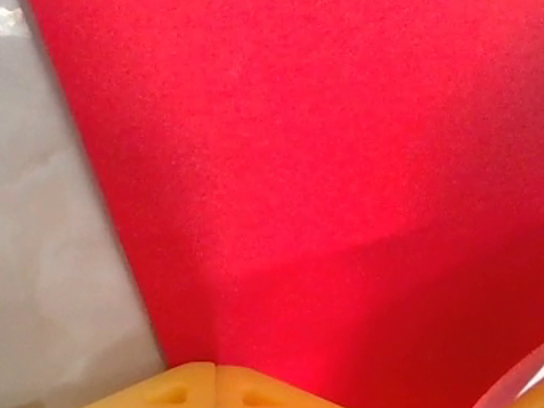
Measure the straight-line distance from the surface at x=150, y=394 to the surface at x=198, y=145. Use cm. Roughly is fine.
3 centimetres.

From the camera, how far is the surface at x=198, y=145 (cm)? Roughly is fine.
8 centimetres.

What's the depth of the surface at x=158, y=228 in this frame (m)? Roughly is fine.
0.08 metres.

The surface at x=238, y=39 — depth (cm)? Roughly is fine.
8 centimetres.

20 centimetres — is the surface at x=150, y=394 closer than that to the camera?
Yes.

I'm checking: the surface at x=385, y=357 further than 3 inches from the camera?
Yes.

